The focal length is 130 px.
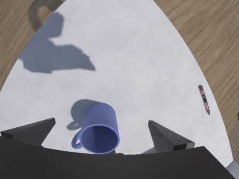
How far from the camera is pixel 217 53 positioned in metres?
1.20

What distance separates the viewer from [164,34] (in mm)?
228

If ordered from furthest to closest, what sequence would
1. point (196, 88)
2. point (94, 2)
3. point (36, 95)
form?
point (196, 88) > point (36, 95) > point (94, 2)

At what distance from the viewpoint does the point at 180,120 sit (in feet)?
0.97

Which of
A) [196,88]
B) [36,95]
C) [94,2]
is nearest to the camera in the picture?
[94,2]

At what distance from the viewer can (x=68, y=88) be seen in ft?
0.80

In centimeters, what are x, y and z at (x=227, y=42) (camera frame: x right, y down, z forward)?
(134.2, -58.1, 116.4)

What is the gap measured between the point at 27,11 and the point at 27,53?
1.18m

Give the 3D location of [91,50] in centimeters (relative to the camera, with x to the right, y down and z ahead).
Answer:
(-5.1, -7.0, 22.5)

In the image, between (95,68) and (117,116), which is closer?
(95,68)

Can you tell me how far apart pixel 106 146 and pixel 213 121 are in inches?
12.59

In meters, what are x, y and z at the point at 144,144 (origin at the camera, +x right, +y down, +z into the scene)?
(0.062, 0.139, 0.307)

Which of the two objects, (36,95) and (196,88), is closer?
(36,95)

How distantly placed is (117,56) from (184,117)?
0.713ft

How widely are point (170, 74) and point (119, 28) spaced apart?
0.449 ft

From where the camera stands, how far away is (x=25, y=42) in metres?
0.98

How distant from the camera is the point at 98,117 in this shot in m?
0.20

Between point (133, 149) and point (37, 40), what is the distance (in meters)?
0.33

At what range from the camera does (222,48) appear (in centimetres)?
118.6

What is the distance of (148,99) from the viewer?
0.27m

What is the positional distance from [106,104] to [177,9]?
125.4 cm

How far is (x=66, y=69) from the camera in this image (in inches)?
9.11

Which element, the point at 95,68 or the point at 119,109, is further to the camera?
the point at 119,109
